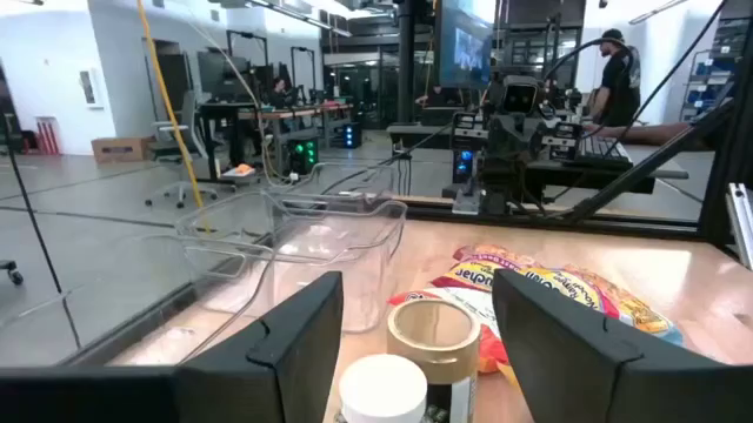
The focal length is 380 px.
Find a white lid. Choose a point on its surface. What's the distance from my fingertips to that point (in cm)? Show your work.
Where the fingertips would meet: pixel (415, 281), depth: about 11.0 cm
White lid: pixel (382, 381), depth: about 19.2 cm
Forward = object depth - fingertip depth = 19.2 - 11.0 = 8.2 cm
Right of the fingertips: about -0.8 cm
Down from the fingertips: about 6.5 cm
Total distance = sqrt(forward^2 + right^2 + down^2) = sqrt(8.2^2 + (-0.8)^2 + 6.5^2) = 10.5 cm
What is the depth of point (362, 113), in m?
5.003
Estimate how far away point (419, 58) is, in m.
1.179
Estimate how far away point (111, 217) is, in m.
3.434
